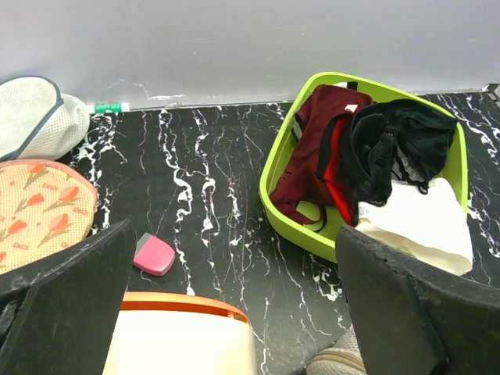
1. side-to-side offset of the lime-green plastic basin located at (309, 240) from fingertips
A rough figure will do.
Right by 90 mm.
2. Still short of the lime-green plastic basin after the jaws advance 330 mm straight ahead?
No.
